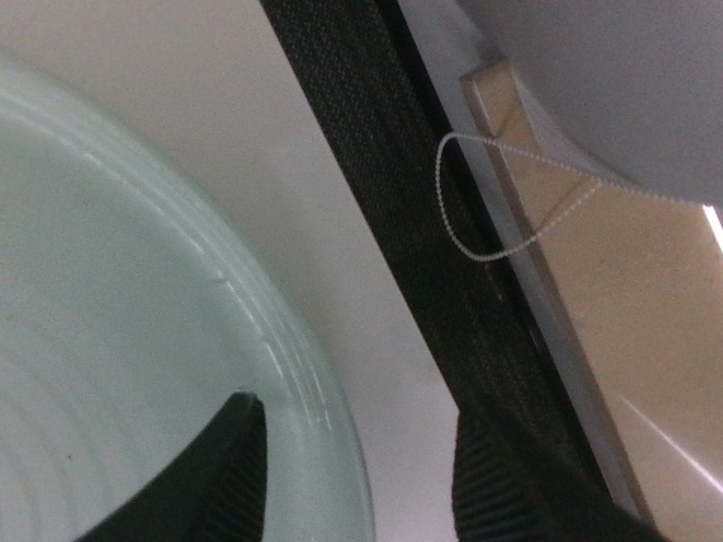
From the camera, how far is the green bowl seen at (21, 347) in centimetres?
Answer:
12.4 cm
please estimate depth for the spot at (23, 359)
[centimetres]
Answer:
12.4 cm
From the camera's point of view, is the spot at (157, 184) more than 7 cm away? (Y/N)
Answer:
Y
The spot at (86, 478) — depth in centimetres?
Answer:
13.2 cm
Distance of the spot at (14, 313) from the lens in centimetres?
Answer:
12.2 cm
Is the spot at (21, 325) at less than 20 cm from the camera? (Y/N)
Answer:
Y
What's the spatial distance between the green bowl seen at (21, 347) and the spot at (86, 478) in centimetres?
Answer:
2.9 cm
Compute the norm of the vector from the spot at (145, 253) to the spot at (21, 325). [centimetres]
Answer:
2.6 cm
